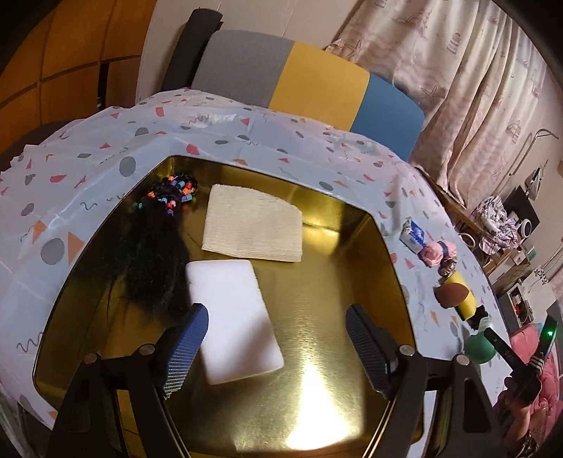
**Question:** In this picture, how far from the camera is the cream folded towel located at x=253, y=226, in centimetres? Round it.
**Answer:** About 22cm.

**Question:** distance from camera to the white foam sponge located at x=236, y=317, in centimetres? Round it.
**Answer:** About 15cm.

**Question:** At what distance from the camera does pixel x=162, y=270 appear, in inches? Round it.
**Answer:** About 6in.

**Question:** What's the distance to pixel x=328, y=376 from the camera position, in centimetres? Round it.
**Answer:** About 16cm.

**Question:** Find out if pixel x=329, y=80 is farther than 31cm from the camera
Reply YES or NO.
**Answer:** YES.

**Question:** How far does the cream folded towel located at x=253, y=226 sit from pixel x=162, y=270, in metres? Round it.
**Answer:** About 0.10m.

